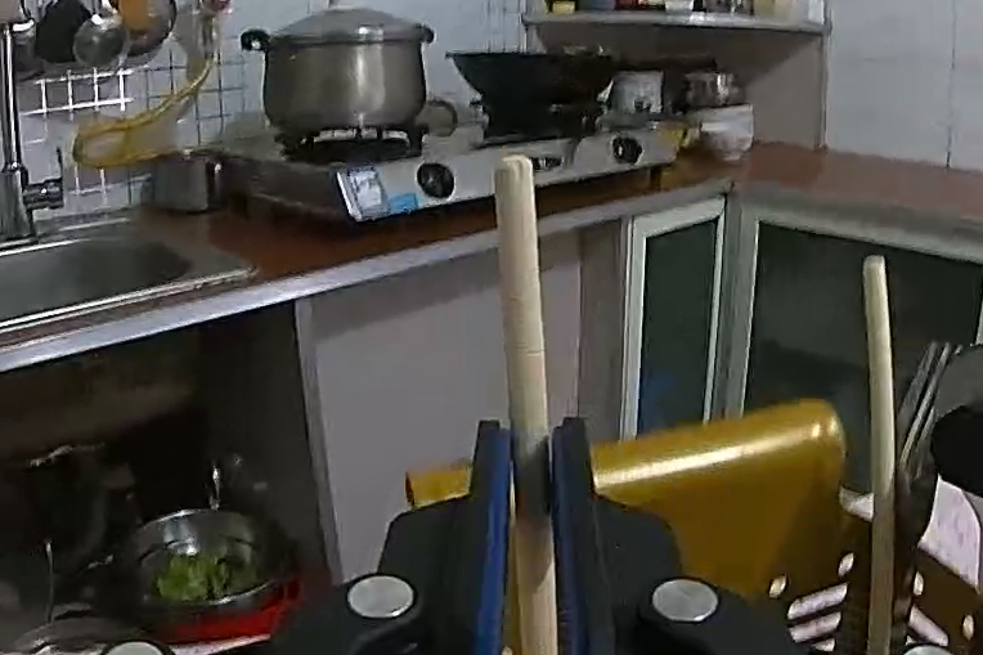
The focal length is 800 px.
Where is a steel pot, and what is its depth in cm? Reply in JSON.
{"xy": [345, 67], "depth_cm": 105.9}
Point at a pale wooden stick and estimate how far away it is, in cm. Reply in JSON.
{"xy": [516, 178], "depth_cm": 14.9}
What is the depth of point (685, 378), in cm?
149.5
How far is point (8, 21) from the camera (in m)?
0.857
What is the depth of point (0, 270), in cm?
87.0
